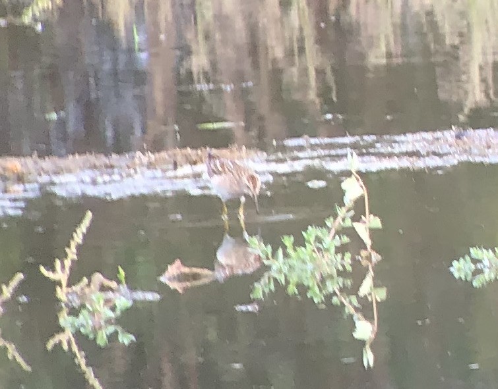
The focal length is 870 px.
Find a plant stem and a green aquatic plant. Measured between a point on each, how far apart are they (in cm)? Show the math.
Plant stem: at (369, 249), depth ≈ 160.4 cm
Green aquatic plant: at (329, 263), depth ≈ 160.9 cm
Gap in the image plane ≈ 7.7 cm
Depth gap = 160.9 - 160.4 = 0.5 cm
Straight-line distance = sqrt(gap in the image plane^2 + depth gap^2) = sqrt(7.7^2 + 0.5^2) = 7.7 cm
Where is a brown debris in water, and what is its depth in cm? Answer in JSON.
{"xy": [185, 276], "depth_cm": 159.3}
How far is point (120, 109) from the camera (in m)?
1.596
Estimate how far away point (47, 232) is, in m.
1.593
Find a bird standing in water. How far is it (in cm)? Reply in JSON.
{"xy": [233, 183], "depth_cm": 160.3}
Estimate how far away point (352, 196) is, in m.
1.604
